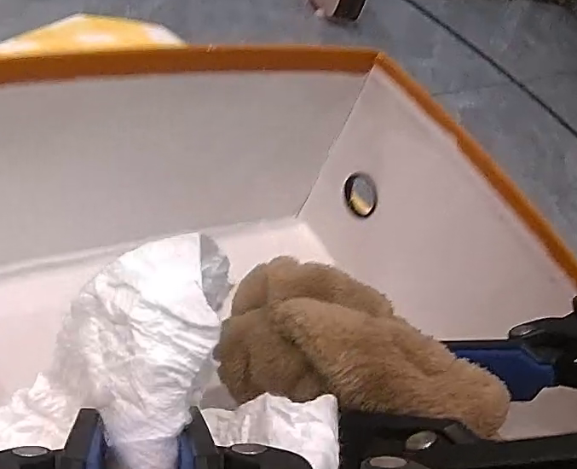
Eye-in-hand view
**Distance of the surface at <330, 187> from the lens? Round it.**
0.4 m

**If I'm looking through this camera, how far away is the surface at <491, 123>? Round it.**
1.6 m

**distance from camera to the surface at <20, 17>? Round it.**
1.2 m

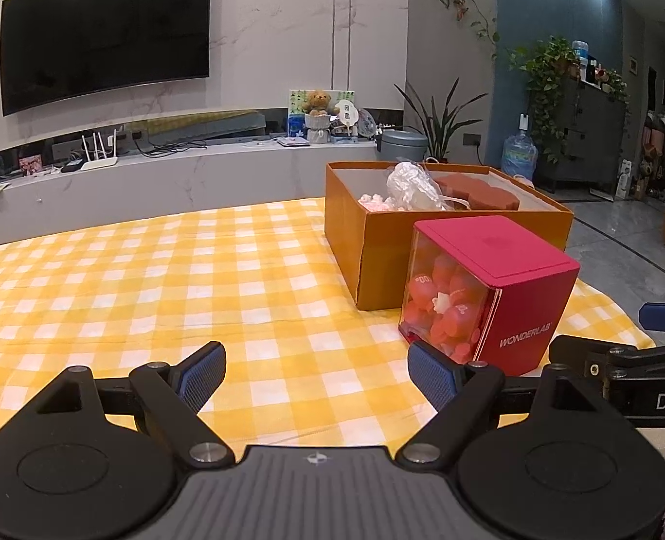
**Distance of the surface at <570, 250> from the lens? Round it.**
1.5 m

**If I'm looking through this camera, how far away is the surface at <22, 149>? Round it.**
1.4 m

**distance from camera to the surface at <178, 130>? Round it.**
1.7 m

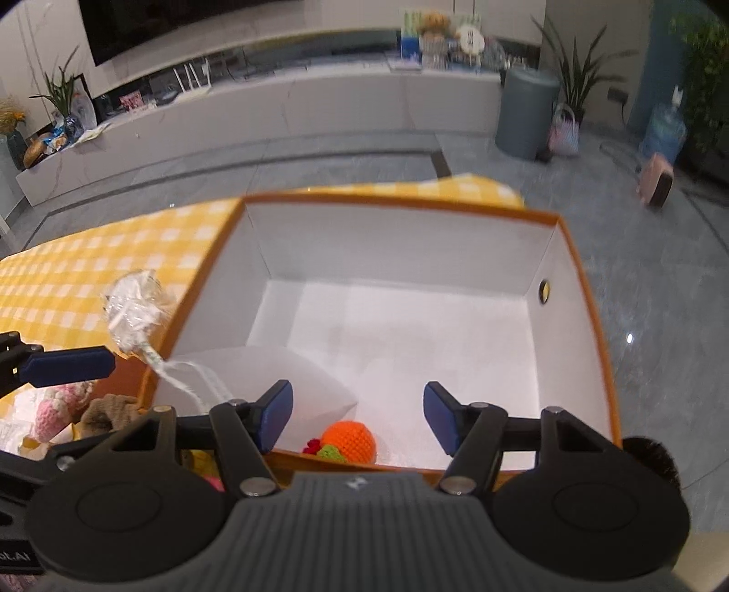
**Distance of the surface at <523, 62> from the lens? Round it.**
1.3 m

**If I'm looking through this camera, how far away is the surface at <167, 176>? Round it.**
1.4 m

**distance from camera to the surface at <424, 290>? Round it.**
0.3 m

